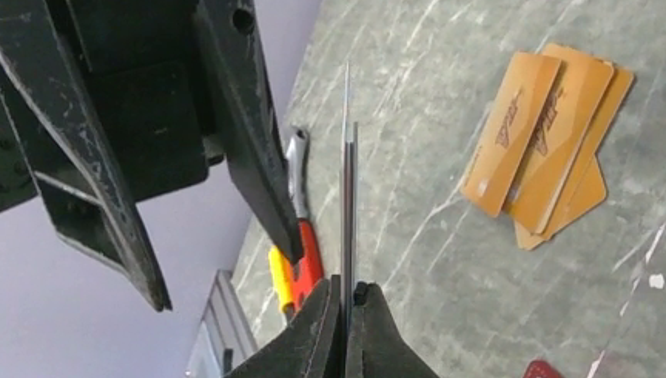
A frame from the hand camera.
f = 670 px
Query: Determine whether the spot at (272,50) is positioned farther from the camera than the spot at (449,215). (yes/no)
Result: Yes.
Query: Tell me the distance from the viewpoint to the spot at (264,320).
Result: Its depth is about 64.2 centimeters.
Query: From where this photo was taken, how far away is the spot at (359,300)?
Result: 12.9 centimeters or so.
